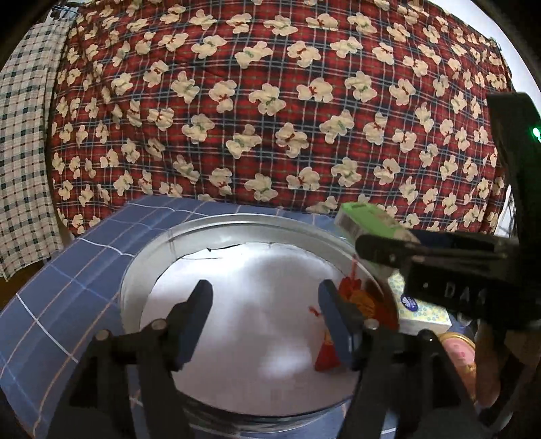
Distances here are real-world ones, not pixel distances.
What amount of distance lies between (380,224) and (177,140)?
1.502ft

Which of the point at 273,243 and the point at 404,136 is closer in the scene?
the point at 273,243

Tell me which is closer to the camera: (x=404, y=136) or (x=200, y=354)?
(x=200, y=354)

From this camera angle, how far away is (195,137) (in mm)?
415

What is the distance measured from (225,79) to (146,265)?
15.50 inches

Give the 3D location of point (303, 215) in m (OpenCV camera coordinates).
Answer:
(0.094, -0.038, 0.490)

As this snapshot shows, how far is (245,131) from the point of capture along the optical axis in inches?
15.96

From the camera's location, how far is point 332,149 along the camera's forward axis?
0.41 m

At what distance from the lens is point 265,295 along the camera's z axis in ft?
0.80

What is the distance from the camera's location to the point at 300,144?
41.2 cm

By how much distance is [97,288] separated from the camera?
19.9cm

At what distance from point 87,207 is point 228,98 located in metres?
0.61

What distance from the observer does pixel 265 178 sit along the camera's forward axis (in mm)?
460

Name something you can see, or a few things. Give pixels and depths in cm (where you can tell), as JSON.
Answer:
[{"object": "green pack", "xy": [368, 220], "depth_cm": 14.2}, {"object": "blue checked cloth", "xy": [68, 287]}, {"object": "round metal tin", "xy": [236, 226], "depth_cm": 30.6}, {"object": "round pinkish lid", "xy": [456, 344]}, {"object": "red floral quilt", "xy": [270, 100], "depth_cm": 36.4}]

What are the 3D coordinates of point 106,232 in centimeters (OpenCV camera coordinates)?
(-30.7, 0.3, 31.5)

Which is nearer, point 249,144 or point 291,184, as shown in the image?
point 249,144

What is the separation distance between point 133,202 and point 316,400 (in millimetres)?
556

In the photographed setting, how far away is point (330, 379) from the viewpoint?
5.75 inches
